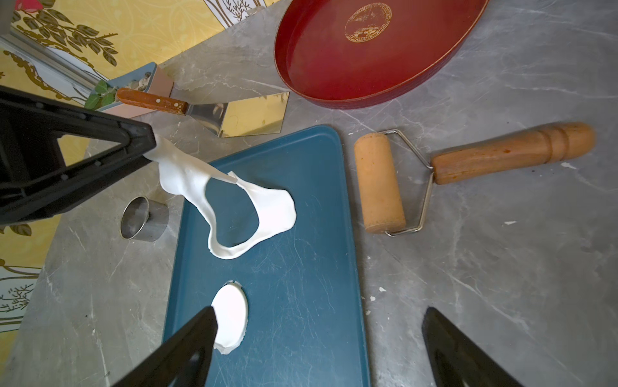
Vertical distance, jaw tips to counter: 145 millimeters
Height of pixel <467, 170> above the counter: 25 millimeters
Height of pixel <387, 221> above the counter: 38 millimeters
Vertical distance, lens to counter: 244 millimeters
